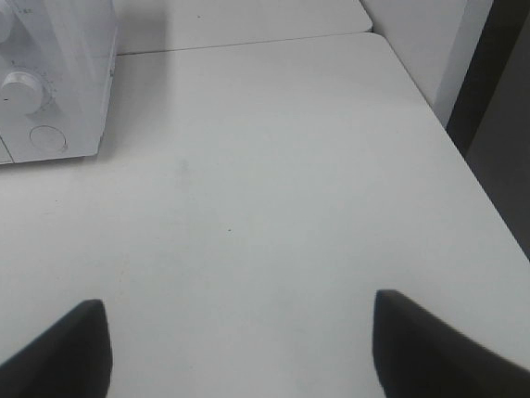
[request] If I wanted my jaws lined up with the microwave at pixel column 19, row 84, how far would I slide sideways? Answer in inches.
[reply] 7.4 inches left
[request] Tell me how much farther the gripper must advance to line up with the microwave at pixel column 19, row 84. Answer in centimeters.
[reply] Roughly 34.0 centimeters
